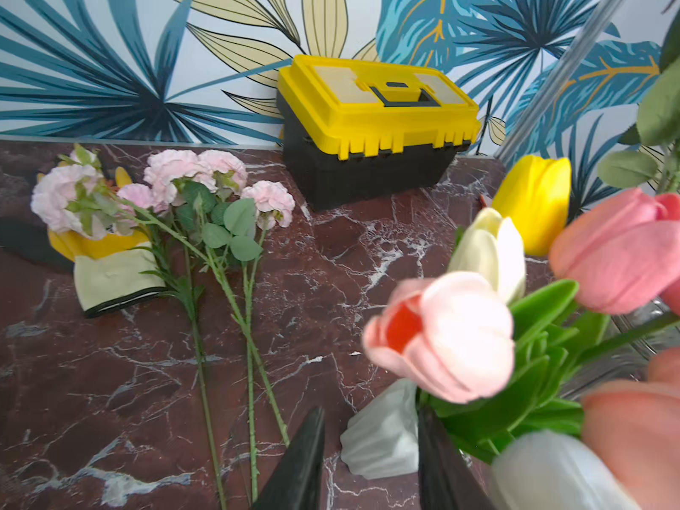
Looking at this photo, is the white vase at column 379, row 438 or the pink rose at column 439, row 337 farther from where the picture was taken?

white vase

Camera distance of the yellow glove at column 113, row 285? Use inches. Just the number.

12.6

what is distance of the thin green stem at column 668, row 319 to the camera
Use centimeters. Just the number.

11.4

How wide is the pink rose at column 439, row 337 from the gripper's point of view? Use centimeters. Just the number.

3.7

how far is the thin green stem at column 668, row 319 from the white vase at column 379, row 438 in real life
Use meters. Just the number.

0.189

